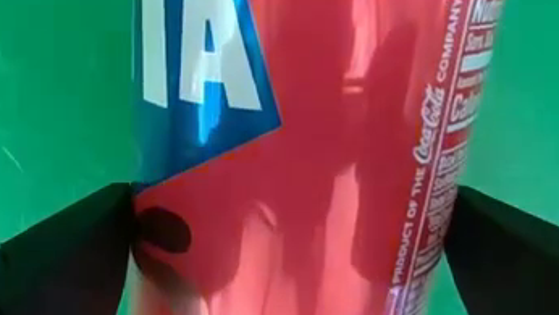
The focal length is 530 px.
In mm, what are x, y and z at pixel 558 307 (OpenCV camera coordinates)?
(38, 21, 77)

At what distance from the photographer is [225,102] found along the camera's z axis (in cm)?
7.8

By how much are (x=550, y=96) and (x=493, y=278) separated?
5.5cm

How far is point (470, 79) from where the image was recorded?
0.083 meters

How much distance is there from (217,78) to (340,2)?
2.1 cm

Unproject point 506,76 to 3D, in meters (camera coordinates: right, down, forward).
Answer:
(0.051, -0.019, 0.122)

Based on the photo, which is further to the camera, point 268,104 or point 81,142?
point 81,142

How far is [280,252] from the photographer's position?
0.276 feet

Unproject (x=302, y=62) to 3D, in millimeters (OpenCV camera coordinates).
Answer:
(3, -13, 74)

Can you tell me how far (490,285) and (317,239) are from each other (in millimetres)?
32

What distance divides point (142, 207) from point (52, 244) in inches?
0.81

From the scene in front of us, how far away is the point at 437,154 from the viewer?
8.4 cm

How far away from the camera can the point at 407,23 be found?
0.073 metres

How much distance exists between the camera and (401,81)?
0.076 m

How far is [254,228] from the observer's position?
0.273 ft

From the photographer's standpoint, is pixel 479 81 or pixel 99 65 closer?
pixel 479 81

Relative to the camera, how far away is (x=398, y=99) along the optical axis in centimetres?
7.7

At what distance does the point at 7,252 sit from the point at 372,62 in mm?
57

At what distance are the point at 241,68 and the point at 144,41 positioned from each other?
0.74 inches

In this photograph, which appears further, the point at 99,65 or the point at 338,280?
the point at 99,65

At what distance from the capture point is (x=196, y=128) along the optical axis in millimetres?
81
